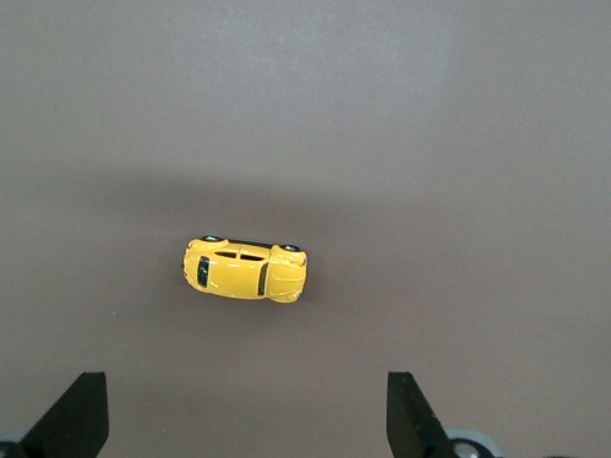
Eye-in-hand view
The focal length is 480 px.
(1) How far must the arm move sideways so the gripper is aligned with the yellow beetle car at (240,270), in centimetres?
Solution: About 2.0 cm to the left.
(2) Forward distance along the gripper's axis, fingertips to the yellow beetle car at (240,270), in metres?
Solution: It's 0.220 m.
